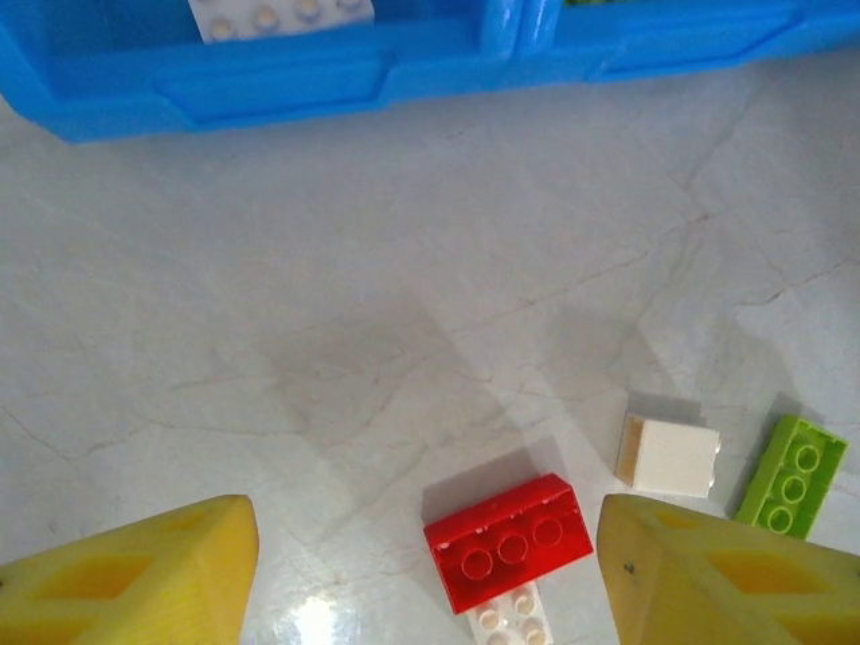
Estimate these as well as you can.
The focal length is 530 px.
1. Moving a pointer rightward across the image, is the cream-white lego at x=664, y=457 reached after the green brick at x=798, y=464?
no
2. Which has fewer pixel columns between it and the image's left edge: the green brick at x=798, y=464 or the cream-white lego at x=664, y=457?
the cream-white lego
